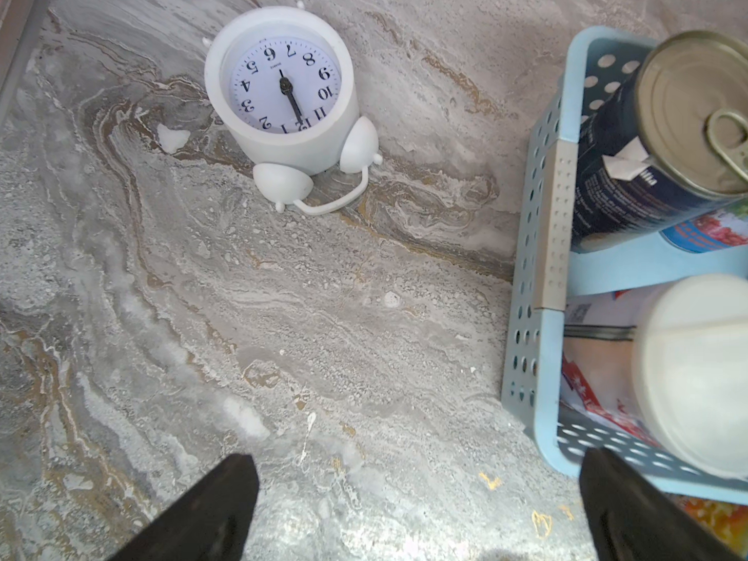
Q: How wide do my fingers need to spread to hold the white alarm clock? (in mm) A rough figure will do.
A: Probably around 78 millimeters.
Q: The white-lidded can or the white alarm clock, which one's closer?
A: The closer one is the white-lidded can.
